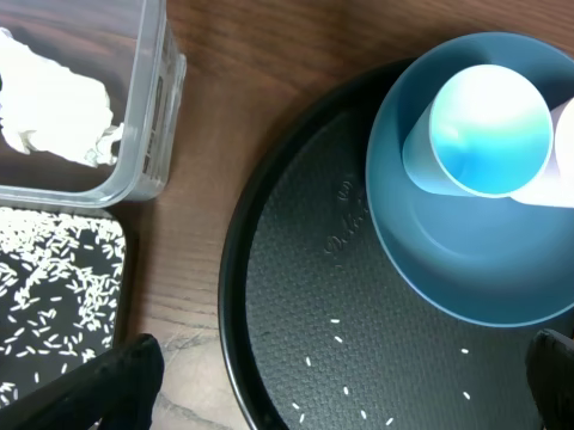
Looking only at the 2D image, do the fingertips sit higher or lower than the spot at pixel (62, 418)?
higher
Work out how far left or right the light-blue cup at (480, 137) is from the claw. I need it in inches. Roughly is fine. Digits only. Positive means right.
+4
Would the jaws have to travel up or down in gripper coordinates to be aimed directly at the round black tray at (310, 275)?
down
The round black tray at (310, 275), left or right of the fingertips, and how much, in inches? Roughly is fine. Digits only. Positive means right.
-1
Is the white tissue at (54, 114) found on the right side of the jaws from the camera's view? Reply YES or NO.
NO
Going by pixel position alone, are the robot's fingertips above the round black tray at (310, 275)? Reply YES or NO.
NO
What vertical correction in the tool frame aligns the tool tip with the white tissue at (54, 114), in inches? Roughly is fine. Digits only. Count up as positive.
+1
